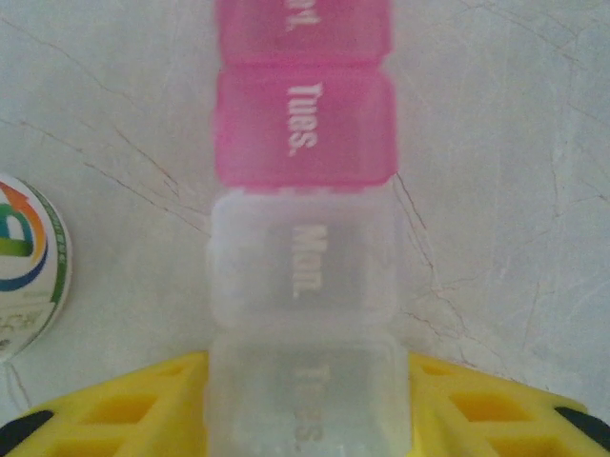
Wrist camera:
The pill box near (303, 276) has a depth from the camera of 10 centimetres.
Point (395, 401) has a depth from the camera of 9 centimetres.
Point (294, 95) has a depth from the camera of 10 centimetres.
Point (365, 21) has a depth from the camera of 11 centimetres.
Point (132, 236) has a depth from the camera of 10 centimetres.
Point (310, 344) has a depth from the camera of 10 centimetres.
